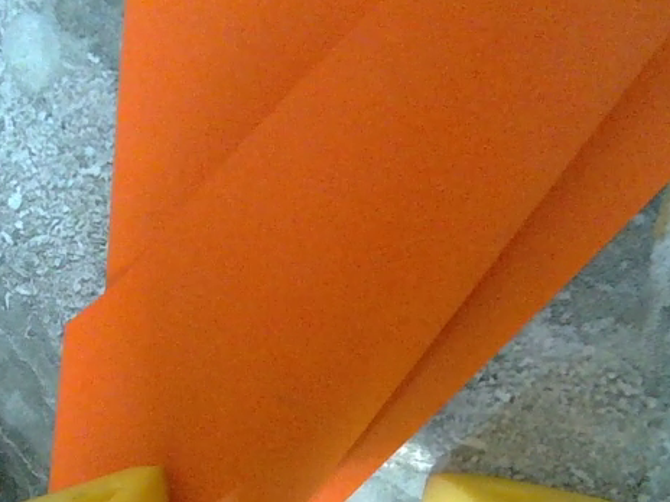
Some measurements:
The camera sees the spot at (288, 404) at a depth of 88 millimetres.
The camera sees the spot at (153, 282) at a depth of 92 millimetres.
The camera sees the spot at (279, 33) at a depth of 78 millimetres.
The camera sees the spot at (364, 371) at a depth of 83 millimetres.
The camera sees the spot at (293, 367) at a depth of 86 millimetres.
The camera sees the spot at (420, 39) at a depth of 71 millimetres.
